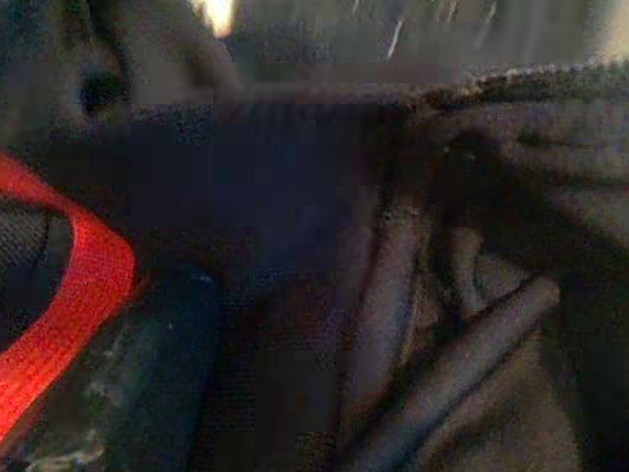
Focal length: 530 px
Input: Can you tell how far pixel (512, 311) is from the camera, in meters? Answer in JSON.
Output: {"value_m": 0.079}
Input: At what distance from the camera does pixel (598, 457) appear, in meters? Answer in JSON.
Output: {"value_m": 0.082}
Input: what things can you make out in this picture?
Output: a red strap, a dark rounded object, and folds of dark and brownish fabric.
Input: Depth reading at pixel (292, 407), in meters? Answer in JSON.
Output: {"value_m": 0.084}
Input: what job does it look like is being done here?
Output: hard to tell, maybe handling a bag or some clothing
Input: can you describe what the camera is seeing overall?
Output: it's a dim, blurry close-up of what looks like dark fabric with folds and a thick seam or edge. a bright loop of woven material curves in from the left, next to a dark rounded object. there's a brighter, blurry patch along the top.
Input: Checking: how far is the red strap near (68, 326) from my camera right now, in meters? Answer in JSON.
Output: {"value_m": 0.091}
